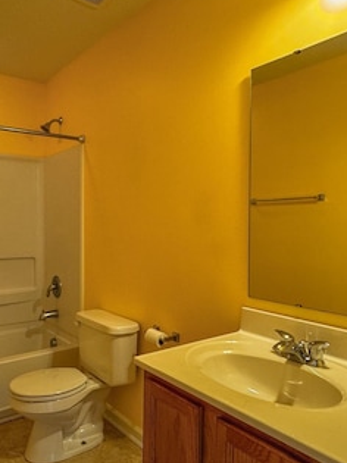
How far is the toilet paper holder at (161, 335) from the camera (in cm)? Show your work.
Endpoints: (144, 331), (178, 342)
Physical size ≈ 18.2 cm
Size in the image = √((178 − 144)² + (342 − 331)²) = 36 px
Focal length ≈ 380 px
Depth = focal length × physical size / size in the image = 380 × 18.2 / 36 = 192.1 cm
